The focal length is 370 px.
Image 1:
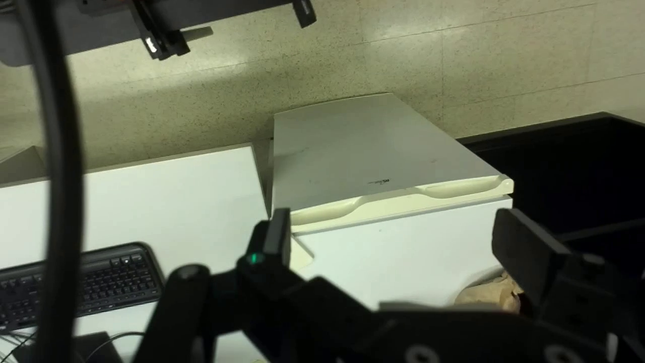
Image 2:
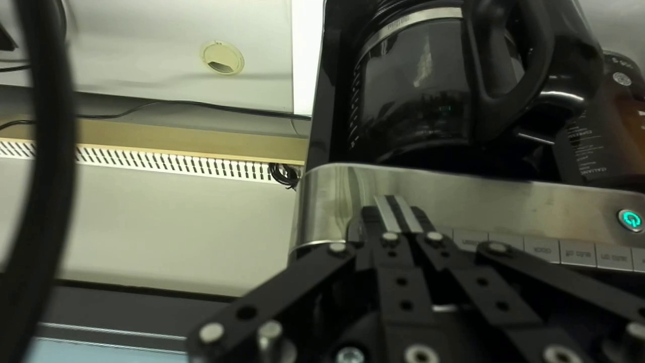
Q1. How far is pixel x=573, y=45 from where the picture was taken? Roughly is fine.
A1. 8 in

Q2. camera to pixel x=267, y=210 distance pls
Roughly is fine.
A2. 25 in

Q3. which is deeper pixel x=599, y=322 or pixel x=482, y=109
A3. pixel x=482, y=109

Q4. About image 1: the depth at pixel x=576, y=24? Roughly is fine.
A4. 54 in

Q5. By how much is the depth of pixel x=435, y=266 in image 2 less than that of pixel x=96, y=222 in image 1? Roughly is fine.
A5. 28 in

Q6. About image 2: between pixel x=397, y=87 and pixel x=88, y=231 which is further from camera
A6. pixel x=88, y=231

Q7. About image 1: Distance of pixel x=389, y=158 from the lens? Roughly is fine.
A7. 34 in

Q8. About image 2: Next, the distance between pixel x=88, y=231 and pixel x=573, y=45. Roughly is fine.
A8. 27 in

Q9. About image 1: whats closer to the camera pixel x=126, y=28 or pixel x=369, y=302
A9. pixel x=126, y=28

